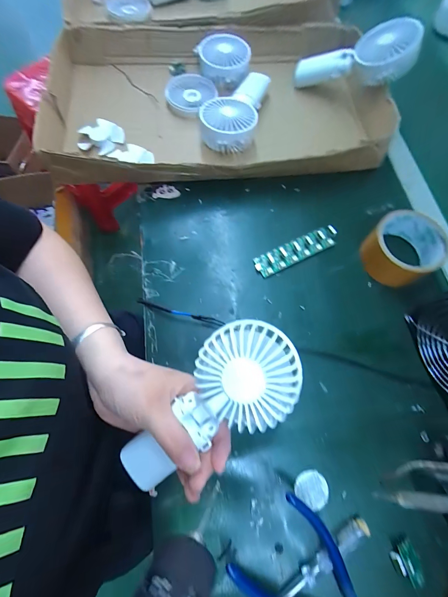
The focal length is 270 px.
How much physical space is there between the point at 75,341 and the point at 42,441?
92mm

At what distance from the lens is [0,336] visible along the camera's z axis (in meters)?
0.181

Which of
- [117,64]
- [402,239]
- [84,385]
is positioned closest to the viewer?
[84,385]

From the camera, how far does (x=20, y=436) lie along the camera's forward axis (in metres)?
0.178

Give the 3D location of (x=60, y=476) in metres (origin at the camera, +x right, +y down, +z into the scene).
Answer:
(-0.122, 0.133, 0.201)

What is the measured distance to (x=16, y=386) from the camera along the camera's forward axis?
7.16 inches

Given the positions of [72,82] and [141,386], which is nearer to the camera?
[141,386]

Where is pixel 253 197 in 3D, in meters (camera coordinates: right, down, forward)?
(0.045, -0.153, 0.410)

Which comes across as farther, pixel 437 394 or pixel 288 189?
pixel 288 189

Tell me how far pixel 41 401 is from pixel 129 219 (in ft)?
3.740

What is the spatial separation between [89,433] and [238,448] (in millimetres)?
156

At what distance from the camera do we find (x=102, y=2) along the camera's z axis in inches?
21.65

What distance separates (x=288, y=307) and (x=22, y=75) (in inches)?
43.07

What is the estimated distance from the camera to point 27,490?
0.177 m

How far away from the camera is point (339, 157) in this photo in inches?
15.29

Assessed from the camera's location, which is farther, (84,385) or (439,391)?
(439,391)

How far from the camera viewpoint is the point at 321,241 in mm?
373

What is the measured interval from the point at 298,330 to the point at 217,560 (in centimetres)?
24.8

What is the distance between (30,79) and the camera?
826 millimetres

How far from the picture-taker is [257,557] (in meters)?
0.258

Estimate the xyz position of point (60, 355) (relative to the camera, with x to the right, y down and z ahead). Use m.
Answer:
(-0.132, 0.046, 0.216)

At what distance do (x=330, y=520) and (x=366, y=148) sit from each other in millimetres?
460

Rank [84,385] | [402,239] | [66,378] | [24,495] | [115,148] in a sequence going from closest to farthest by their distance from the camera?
[24,495], [66,378], [84,385], [402,239], [115,148]
